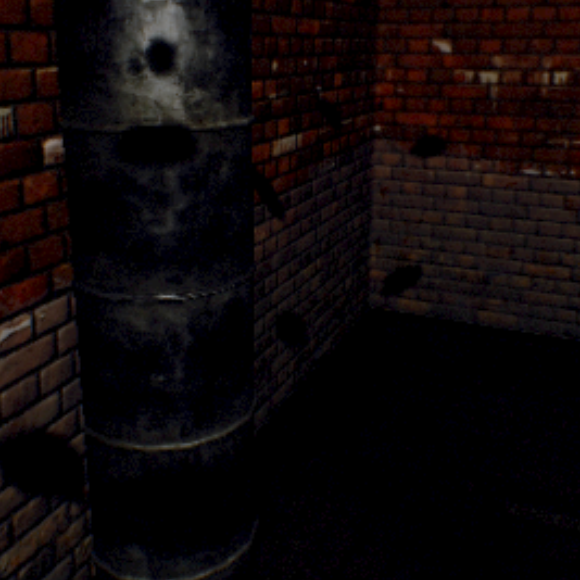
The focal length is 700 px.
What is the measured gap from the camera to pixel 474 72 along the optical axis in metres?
4.53

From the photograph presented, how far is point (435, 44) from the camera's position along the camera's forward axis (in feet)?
15.0

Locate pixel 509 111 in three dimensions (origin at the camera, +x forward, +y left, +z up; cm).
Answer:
(452, -145, 120)

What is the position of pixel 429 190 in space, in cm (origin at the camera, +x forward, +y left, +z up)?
(491, -98, 74)

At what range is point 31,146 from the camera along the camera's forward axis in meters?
1.93

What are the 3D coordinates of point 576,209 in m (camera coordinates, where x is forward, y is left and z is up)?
(4.56, -1.88, 0.55)

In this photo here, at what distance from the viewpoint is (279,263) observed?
3670 millimetres

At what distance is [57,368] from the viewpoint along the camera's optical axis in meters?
2.20

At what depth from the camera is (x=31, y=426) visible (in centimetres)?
213

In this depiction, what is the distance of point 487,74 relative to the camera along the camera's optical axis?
4502mm

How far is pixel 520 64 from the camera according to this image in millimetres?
4399

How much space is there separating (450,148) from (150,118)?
327 cm

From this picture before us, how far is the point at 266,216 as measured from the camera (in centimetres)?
343
